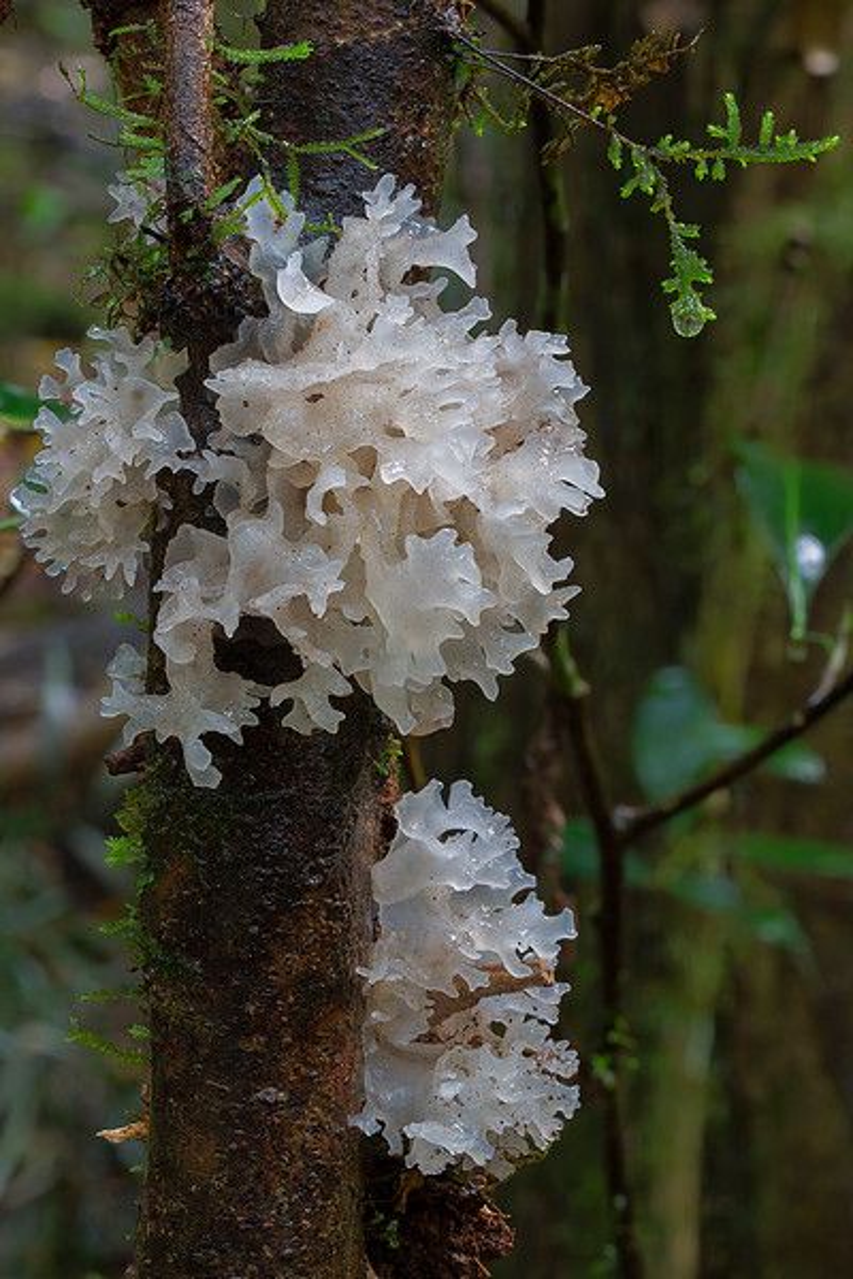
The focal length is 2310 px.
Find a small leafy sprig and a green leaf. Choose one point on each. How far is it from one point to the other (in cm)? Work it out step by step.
Small leafy sprig: at (642, 156), depth ≈ 29.6 cm
Green leaf: at (698, 738), depth ≈ 52.6 cm
Offset across the image ≈ 9.1 cm
Depth offset = 52.6 - 29.6 = 23.0 cm
Total distance = √(offset across the image² + depth offset²) = √(9.1² + 23.0²) = 24.7 cm
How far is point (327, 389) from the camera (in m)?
0.28
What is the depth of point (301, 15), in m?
0.29
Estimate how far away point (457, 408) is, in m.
0.28
